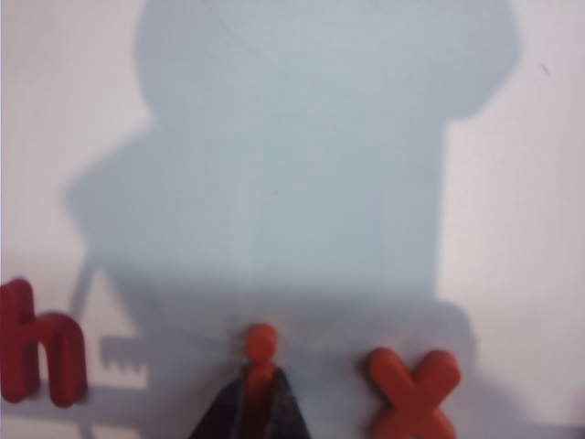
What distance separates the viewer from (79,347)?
0.099 m

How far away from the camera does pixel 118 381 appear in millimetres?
101

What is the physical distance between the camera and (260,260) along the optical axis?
92 millimetres

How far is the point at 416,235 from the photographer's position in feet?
0.286

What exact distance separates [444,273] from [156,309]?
65 millimetres

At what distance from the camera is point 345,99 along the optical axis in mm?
84

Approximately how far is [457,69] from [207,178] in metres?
0.055

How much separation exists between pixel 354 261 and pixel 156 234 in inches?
1.74

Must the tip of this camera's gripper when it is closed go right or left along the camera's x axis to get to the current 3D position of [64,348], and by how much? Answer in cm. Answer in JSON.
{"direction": "left", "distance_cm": 4.5}

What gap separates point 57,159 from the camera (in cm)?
9.3

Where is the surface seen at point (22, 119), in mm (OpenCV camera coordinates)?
(-61, -22, 92)

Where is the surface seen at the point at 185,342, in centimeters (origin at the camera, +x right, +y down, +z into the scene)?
(-2.6, 2.9, 9.7)

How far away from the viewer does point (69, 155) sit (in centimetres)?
9.2

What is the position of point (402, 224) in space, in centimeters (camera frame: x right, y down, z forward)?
(2.2, 0.1, 8.7)

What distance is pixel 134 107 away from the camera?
8.9 cm

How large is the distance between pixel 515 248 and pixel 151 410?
9.1cm

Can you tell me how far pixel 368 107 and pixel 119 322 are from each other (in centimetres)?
7.5

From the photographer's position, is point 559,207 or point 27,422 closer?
point 559,207

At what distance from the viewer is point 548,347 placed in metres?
0.088

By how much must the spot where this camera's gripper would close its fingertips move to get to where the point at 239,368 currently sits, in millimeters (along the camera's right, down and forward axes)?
(-5, -2, 1)

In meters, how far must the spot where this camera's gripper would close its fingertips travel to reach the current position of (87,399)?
0.044

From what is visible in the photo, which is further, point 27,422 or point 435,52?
point 27,422

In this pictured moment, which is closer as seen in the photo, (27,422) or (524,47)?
(524,47)
